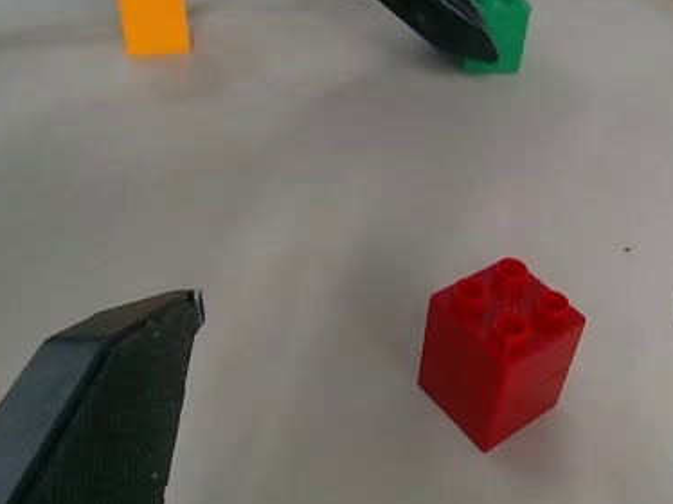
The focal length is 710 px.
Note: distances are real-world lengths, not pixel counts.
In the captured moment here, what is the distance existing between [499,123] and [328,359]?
164 millimetres

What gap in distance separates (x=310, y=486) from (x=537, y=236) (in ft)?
0.437

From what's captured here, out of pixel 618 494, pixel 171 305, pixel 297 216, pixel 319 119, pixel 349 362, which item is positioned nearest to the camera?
pixel 171 305

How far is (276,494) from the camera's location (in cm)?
18.7

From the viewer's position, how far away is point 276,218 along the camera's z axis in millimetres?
274

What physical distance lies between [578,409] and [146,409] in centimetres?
15.8

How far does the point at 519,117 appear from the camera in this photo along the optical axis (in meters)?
0.337

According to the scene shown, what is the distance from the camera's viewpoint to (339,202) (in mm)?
281

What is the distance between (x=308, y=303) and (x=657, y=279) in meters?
0.126

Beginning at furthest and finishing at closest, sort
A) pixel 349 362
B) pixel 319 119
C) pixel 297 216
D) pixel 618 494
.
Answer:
pixel 319 119 > pixel 297 216 > pixel 349 362 > pixel 618 494

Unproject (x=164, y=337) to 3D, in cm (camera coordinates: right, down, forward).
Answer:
(-2.1, 1.0, 9.1)

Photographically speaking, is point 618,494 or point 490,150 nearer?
point 618,494

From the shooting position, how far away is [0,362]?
0.724 ft

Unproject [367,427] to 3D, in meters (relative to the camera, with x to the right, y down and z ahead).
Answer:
(0.009, 0.049, 0.203)

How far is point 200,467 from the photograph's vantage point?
19.3 cm

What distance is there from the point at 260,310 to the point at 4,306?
0.080 meters

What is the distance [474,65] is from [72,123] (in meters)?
0.195

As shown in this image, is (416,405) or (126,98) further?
(126,98)

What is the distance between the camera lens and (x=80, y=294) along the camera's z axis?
24.3 cm

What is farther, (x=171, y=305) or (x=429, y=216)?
(x=429, y=216)

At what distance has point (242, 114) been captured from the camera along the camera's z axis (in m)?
0.331

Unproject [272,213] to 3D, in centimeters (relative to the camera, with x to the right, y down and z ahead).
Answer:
(-2.4, -1.5, 27.6)

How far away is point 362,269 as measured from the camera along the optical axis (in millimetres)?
253
